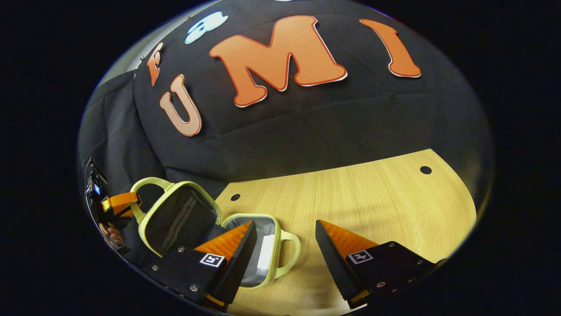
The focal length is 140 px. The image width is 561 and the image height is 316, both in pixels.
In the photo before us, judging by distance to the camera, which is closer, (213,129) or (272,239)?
(272,239)

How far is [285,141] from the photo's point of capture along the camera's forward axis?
18.53 inches

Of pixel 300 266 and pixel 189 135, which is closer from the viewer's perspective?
pixel 300 266

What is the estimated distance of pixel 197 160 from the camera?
606 millimetres

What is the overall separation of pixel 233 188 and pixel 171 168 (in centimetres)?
43.8

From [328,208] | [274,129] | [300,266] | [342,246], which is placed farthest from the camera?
[274,129]

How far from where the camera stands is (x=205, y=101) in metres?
0.399

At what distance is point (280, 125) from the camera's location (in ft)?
1.398

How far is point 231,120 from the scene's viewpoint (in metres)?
0.440

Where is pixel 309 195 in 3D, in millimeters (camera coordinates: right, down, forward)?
(99, 129, 469)

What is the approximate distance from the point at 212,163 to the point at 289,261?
0.557 meters

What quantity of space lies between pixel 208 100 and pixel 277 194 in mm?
472

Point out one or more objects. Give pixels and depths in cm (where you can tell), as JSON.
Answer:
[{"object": "wooden table", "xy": [372, 197], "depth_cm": 34.7}, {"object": "white skin care product", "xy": [265, 260], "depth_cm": 27.2}, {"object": "pale yellow suitcase", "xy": [184, 219]}]

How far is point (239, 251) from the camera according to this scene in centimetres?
8.5

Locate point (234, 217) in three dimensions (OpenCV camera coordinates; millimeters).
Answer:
(-147, 198, 392)

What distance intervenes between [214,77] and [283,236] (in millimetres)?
582

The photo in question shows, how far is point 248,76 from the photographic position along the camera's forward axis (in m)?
0.322

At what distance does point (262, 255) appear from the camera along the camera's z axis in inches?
11.44
